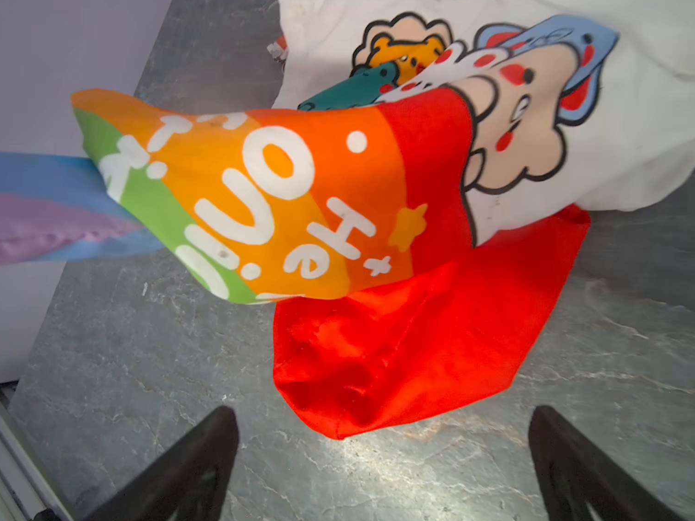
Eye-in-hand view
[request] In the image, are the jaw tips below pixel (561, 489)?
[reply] Nope.
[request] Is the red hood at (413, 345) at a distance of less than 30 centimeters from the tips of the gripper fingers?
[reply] Yep.
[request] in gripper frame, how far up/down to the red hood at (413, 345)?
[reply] Down 6.7 centimeters.
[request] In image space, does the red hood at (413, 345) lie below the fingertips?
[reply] Nope.
